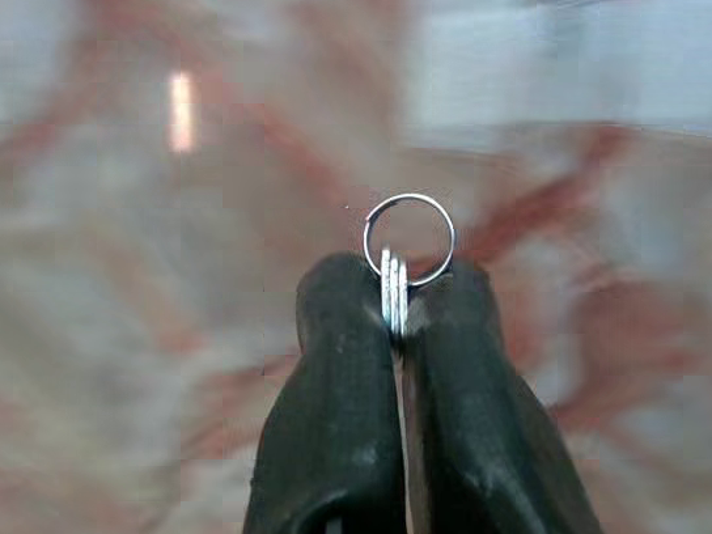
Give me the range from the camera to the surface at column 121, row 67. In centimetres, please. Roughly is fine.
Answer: 21 cm.
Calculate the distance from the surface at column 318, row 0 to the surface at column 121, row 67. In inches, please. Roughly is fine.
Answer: 3 in.
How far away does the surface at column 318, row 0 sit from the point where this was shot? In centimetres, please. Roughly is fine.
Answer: 18 cm.
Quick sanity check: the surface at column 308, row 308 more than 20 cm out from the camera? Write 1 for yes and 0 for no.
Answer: 0
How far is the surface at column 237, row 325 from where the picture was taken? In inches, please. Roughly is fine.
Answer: 10 in.
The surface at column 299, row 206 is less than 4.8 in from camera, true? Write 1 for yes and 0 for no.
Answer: 0
